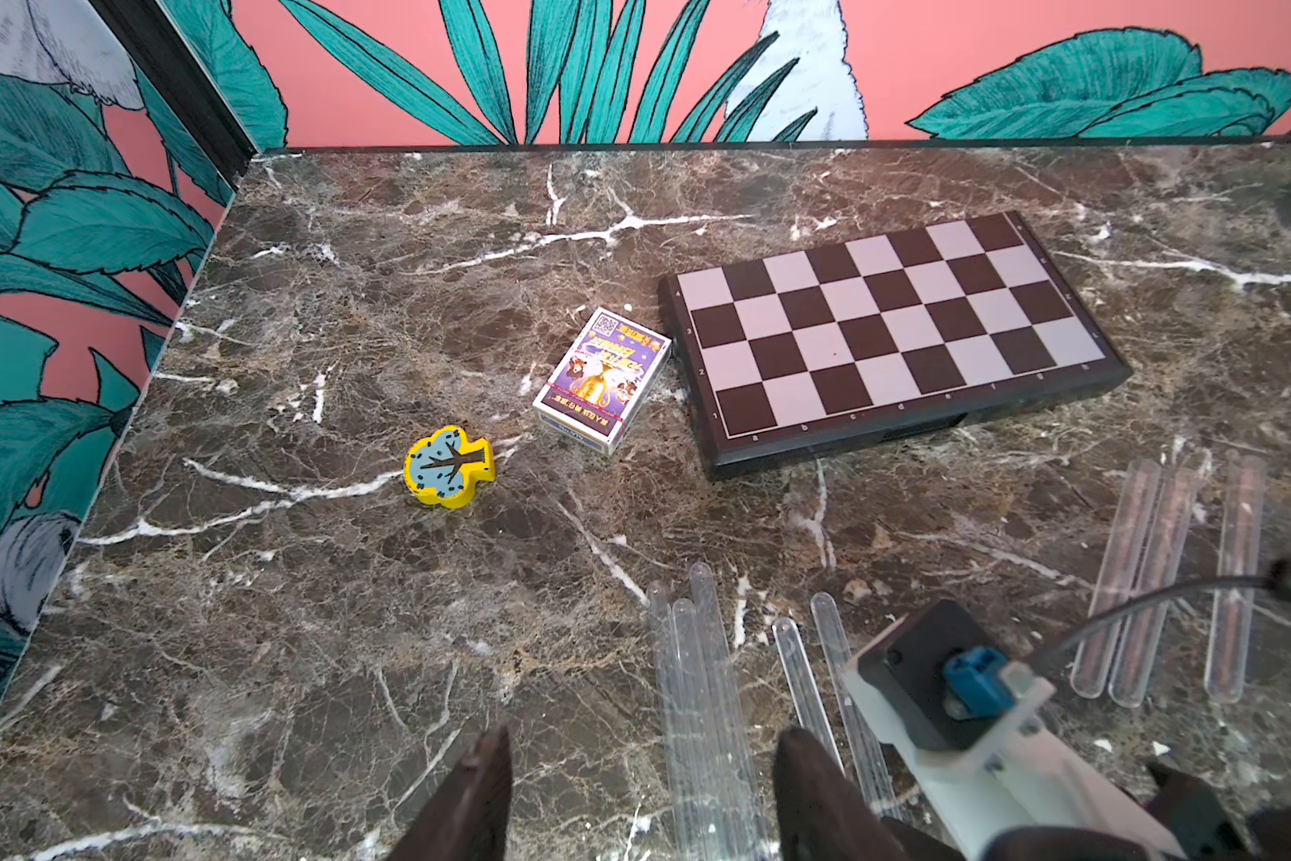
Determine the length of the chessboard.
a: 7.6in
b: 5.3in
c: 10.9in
c
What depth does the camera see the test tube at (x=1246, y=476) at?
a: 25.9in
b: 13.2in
b
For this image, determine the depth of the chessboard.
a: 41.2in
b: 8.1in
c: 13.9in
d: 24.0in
c
